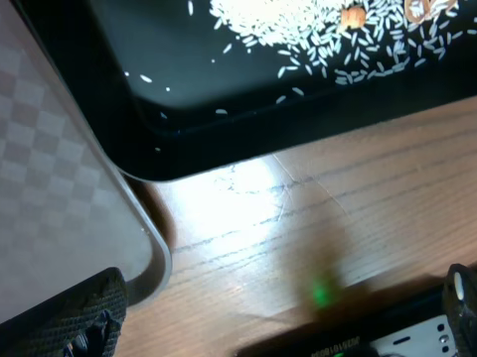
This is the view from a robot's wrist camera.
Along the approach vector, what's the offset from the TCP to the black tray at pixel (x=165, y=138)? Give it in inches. 4.2 inches
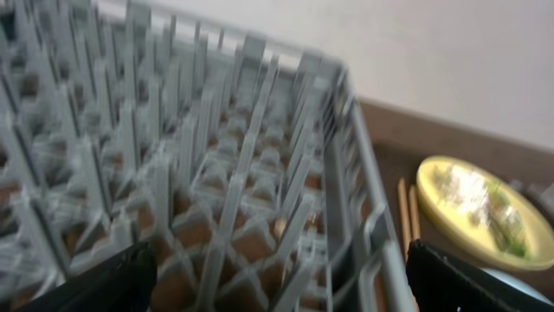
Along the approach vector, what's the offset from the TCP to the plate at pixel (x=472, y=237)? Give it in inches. 7.7 inches
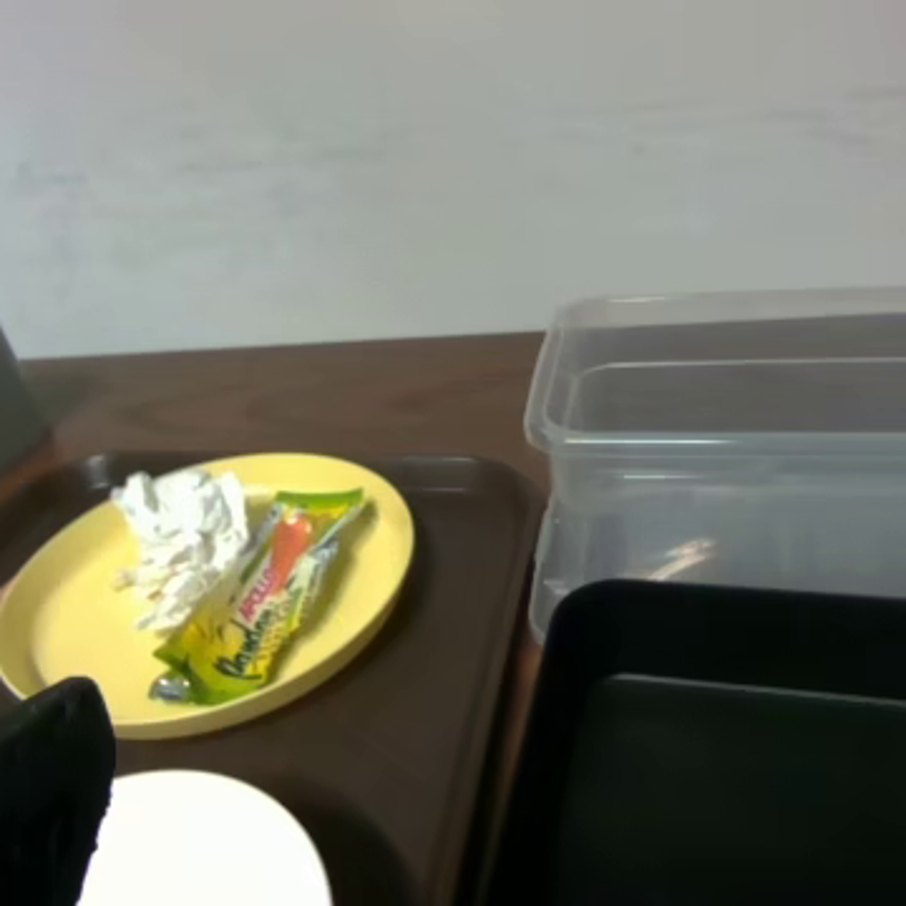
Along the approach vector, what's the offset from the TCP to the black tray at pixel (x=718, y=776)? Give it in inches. 5.2 inches
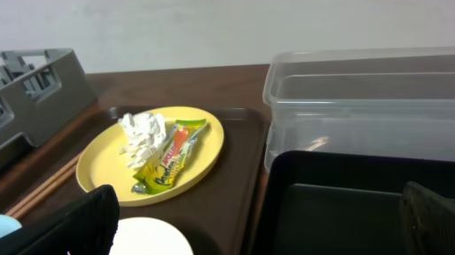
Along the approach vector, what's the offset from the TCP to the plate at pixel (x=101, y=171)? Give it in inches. 8.6 inches
